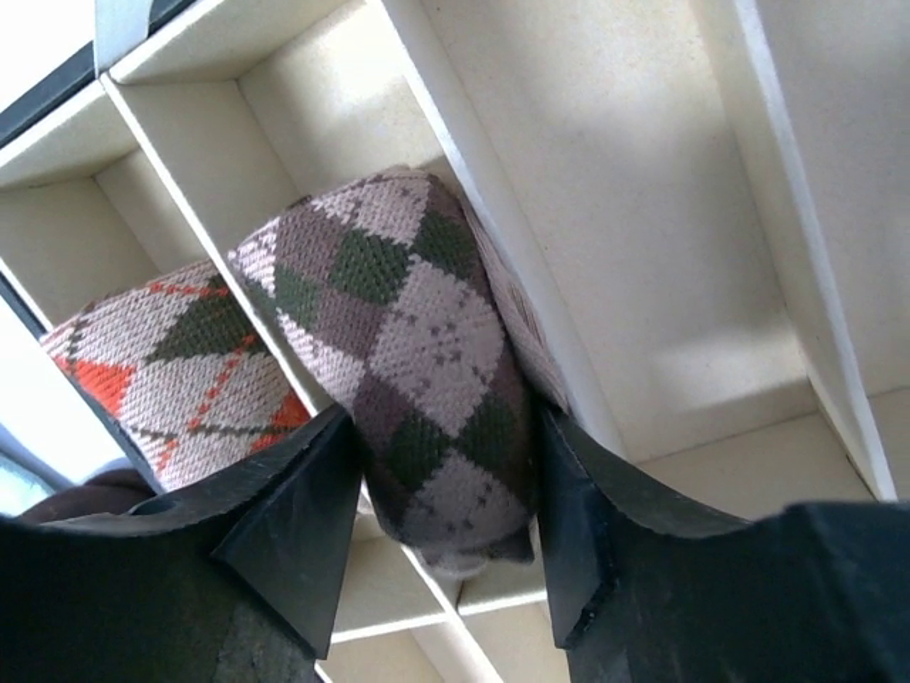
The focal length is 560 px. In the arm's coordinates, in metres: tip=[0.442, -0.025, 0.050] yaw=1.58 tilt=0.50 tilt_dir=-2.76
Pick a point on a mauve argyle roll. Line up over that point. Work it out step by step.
Mauve argyle roll: at (413, 356)
Spot straight below the gripper: (446, 408)
Error right in the picture ≈ -0.001 m
Error up in the picture ≈ 0.026 m
Picture right, in the arm's axes = (cos(yaw), sin(yaw)) = (cos(1.58), sin(1.58)) = (-0.009, 1.000)
Picture up, in the arm's axes = (-sin(yaw), cos(yaw)) = (-1.000, -0.009)
Move = error right × picture right + error up × picture up = -0.001 × (-0.009, 1.000) + 0.026 × (-1.000, -0.009) = (-0.026, -0.001) m
Target = tip + move = (0.442, -0.025) + (-0.026, -0.001) = (0.416, -0.026) m
Length of the move = √((-0.026)² + (-0.001)²) = 0.026 m
Lined up already (within 0.02 m)? 0.026 ≥ 0.02, so no
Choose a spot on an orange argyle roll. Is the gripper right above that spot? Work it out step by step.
Orange argyle roll: at (171, 356)
Spot straight below the gripper: (446, 408)
Error right in the picture ≈ -0.060 m
Error up in the picture ≈ 0.021 m
Picture right, in the arm's axes = (cos(yaw), sin(yaw)) = (cos(1.58), sin(1.58)) = (-0.009, 1.000)
Picture up, in the arm's axes = (-sin(yaw), cos(yaw)) = (-1.000, -0.009)
Move = error right × picture right + error up × picture up = -0.060 × (-0.009, 1.000) + 0.021 × (-1.000, -0.009) = (-0.020, -0.060) m
Target = tip + move = (0.442, -0.025) + (-0.020, -0.060) = (0.422, -0.085) m
Length of the move = √((-0.020)² + (-0.060)²) = 0.063 m
Lined up (within 0.02 m)? 0.063 ≥ 0.02, so no
